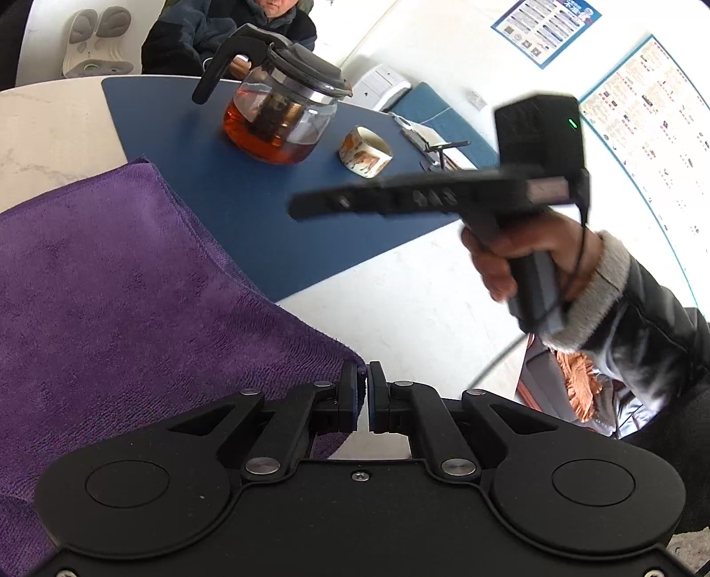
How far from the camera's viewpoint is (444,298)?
0.39 m

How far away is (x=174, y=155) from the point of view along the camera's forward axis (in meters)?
0.24

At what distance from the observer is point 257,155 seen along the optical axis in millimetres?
303

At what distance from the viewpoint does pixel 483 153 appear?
2.16 meters

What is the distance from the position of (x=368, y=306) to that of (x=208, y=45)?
36.69 inches

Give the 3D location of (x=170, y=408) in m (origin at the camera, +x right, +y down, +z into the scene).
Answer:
(-0.091, 0.057, 0.136)

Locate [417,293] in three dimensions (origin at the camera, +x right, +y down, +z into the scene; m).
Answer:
(0.063, 0.003, 0.351)

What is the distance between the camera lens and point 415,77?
2.28 meters

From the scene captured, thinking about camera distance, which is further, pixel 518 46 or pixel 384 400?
pixel 518 46

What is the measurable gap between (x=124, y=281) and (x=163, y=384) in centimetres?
6.7

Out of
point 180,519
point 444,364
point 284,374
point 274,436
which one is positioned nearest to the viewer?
point 180,519

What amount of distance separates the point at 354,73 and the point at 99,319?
3000 millimetres

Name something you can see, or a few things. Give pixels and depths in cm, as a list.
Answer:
- small patterned cup (366, 151): 40.6 cm
- purple towel (133, 289): 15.9 cm
- blue mat (266, 213): 27.4 cm
- marble table (400, 311): 31.2 cm

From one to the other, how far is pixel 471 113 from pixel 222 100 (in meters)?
2.40

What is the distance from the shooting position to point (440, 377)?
0.30 metres

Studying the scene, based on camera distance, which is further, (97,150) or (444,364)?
(444,364)

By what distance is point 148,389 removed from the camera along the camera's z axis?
134mm

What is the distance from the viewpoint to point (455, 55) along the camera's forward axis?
2.06m
